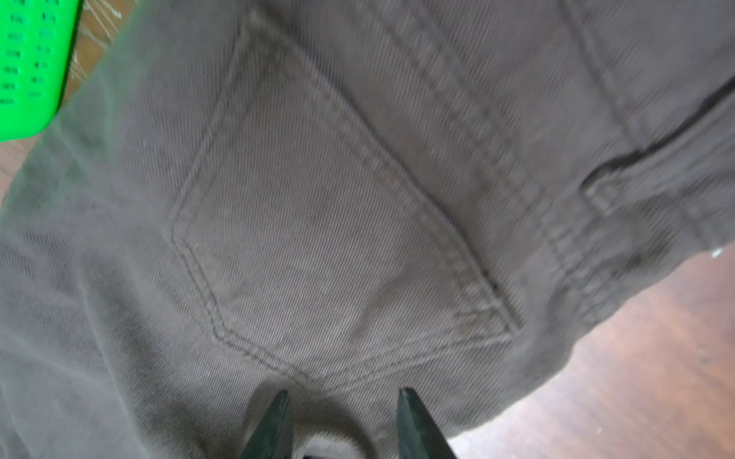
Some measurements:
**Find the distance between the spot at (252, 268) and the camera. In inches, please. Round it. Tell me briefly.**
6 inches.

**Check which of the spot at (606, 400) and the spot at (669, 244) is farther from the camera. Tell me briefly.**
The spot at (606, 400), by depth.

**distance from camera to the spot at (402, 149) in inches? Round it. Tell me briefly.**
Depth: 5 inches.

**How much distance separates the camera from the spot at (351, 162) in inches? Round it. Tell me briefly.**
That's 5 inches.

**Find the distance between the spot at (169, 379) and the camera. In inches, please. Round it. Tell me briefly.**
6 inches or so.

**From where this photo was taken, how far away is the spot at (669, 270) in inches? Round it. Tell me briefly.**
Roughly 5 inches from the viewpoint.

